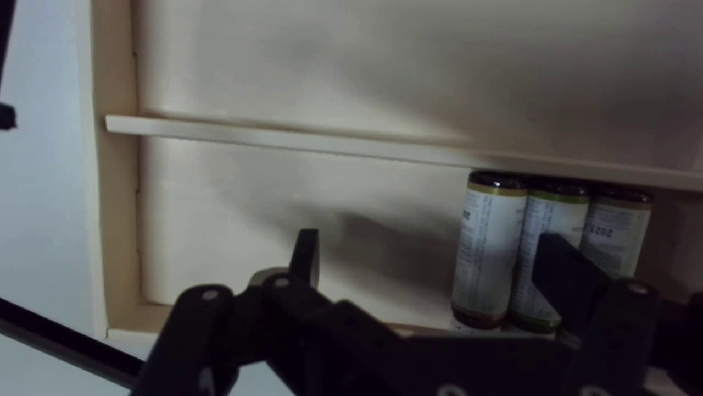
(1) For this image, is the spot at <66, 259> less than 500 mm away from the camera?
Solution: Yes
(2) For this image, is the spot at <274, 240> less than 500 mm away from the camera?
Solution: Yes
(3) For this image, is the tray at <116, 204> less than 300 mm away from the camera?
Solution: Yes
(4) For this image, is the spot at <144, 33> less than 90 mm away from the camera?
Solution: No
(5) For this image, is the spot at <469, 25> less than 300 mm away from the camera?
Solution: Yes
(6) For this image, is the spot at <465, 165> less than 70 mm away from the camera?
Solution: No
